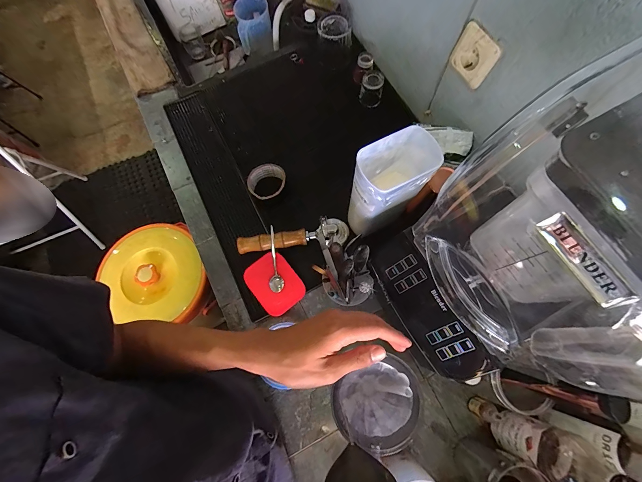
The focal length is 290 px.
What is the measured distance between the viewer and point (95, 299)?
355 mm

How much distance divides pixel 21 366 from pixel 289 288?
0.396 m

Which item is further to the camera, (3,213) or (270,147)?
(3,213)

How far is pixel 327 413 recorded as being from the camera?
54.0 centimetres

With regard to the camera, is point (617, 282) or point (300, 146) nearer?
point (617, 282)

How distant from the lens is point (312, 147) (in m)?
1.010

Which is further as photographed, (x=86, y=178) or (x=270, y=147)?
(x=86, y=178)

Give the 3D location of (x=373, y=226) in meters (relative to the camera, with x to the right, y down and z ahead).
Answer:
(0.113, -0.032, 0.626)

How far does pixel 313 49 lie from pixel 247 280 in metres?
0.645

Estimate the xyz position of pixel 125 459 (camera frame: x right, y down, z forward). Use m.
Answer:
(-0.172, 0.192, 0.257)

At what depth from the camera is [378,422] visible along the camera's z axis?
1.279ft

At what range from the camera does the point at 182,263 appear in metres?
0.764

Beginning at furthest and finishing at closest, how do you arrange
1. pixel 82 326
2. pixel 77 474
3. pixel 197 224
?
1. pixel 197 224
2. pixel 82 326
3. pixel 77 474

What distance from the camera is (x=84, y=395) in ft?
0.815

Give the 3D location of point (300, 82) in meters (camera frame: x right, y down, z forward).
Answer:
(-0.059, -0.464, 0.855)

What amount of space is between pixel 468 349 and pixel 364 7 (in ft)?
2.634

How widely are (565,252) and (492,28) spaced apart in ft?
1.496

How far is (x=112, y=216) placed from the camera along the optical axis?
1.721 meters

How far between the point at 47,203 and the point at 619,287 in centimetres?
184.0

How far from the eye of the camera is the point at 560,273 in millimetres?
339

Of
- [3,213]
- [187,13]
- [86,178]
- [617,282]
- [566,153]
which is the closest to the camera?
[617,282]

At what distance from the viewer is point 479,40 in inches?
18.70

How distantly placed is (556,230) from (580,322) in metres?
0.183
